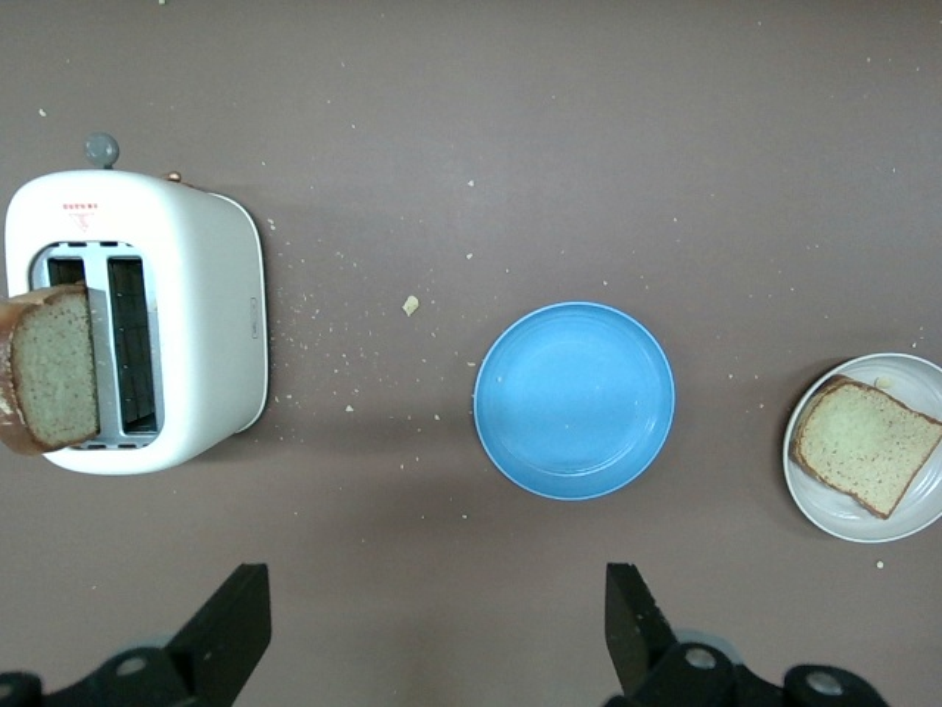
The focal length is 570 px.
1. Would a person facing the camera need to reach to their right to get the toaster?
yes
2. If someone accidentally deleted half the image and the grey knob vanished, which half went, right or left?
left
